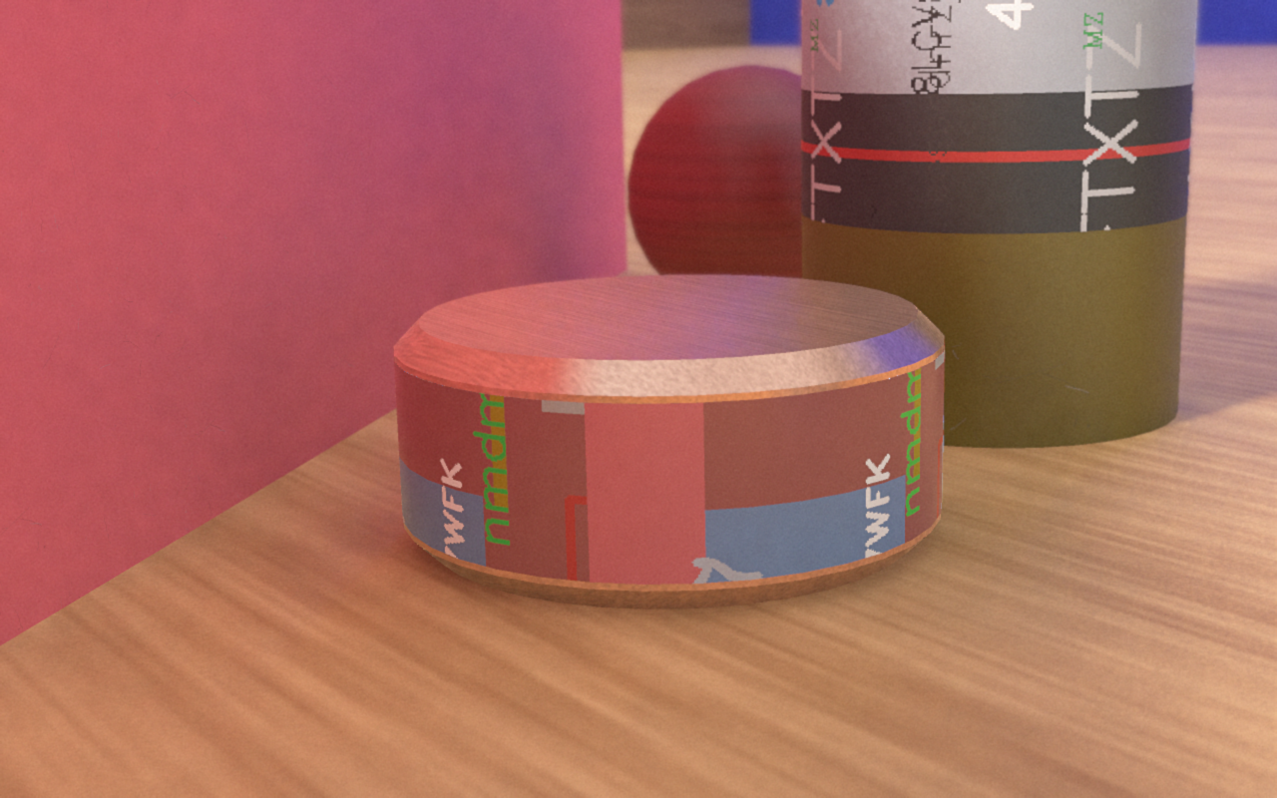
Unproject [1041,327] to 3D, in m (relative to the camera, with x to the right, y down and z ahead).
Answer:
(0.074, -0.013, 0.311)

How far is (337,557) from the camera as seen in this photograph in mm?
261

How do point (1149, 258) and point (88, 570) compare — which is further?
point (1149, 258)

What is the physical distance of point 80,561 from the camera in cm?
24.5

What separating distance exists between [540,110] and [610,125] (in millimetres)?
73

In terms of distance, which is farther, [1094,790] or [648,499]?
[648,499]

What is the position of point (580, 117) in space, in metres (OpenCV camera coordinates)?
(-0.017, -0.082, 0.492)

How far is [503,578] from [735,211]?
0.675 feet

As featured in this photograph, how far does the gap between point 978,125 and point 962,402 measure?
51mm

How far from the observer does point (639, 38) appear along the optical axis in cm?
420.1

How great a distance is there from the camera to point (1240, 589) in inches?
9.33

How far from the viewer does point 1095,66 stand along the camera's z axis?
0.302 metres

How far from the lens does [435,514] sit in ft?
0.805

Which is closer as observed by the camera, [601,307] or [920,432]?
[920,432]

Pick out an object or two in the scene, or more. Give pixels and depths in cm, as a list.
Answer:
- can [670, 437]: 22.5 cm

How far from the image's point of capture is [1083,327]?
31.2 centimetres

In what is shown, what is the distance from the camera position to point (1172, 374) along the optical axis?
0.331m

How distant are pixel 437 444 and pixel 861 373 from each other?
0.061 m
